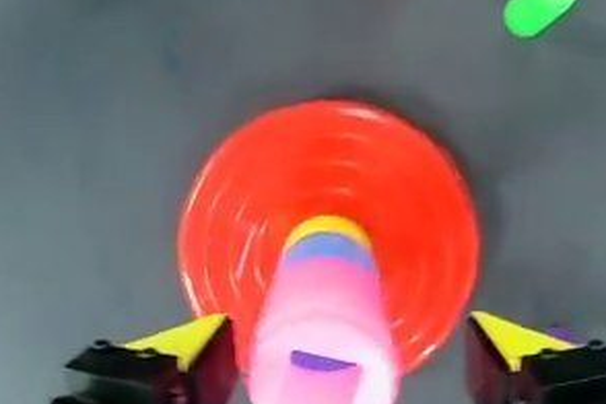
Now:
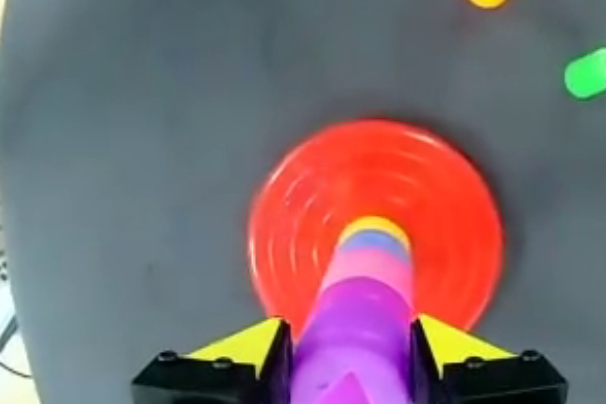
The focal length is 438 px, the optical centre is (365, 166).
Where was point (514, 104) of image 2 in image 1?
[455, 54]
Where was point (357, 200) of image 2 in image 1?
[296, 199]
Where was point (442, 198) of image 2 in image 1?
[395, 175]
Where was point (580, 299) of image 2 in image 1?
[574, 257]
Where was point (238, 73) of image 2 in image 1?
[142, 83]
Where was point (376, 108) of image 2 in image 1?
[299, 89]
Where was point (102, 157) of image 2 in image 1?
[20, 209]
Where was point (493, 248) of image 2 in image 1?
[466, 220]
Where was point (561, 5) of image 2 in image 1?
out of view
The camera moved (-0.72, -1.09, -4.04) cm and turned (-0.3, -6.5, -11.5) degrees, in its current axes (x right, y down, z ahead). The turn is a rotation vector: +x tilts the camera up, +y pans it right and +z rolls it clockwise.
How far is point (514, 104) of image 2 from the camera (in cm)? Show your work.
Same point in image 1: (455, 54)
Lens distortion: too large to triangulate
Depth: about 28.5 cm
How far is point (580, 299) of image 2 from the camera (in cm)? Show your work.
Same point in image 1: (574, 257)
Lens distortion: too large to triangulate
Depth: about 28.2 cm
